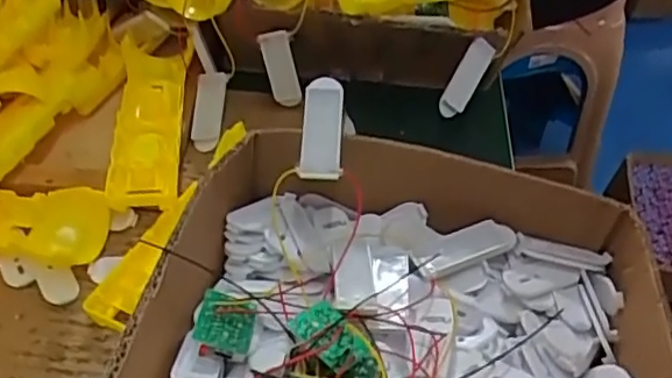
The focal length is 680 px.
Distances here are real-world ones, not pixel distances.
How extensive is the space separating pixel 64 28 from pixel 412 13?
0.251 metres

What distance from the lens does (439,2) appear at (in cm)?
50.4

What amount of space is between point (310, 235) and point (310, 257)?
1.5 centimetres

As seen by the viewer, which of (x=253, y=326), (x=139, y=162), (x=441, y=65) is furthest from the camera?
(x=441, y=65)

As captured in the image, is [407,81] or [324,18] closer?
[324,18]

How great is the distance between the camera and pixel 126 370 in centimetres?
26.2

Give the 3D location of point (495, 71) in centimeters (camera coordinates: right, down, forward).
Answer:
(12.1, -8.9, 51.8)

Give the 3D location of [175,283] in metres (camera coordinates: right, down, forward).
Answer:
(-0.073, 0.043, 0.306)

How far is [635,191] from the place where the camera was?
38.60 inches

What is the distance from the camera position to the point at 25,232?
414 millimetres

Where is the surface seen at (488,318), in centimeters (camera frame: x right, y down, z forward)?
(7.7, 6.6, 34.6)

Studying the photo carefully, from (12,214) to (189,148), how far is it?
12.1 cm

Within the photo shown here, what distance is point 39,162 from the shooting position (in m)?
0.440

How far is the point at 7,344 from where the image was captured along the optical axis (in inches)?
14.34

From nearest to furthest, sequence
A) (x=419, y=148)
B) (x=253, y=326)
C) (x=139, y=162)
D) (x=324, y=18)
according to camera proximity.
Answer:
1. (x=253, y=326)
2. (x=419, y=148)
3. (x=139, y=162)
4. (x=324, y=18)

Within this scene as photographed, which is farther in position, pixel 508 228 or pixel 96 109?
pixel 96 109

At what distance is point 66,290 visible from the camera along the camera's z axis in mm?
387

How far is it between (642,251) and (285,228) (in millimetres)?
180

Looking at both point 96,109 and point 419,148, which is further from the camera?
point 96,109

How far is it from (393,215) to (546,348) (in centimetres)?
10.4

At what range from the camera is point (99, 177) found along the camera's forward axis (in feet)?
1.436

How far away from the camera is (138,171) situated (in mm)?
414

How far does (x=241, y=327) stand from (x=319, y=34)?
249 mm
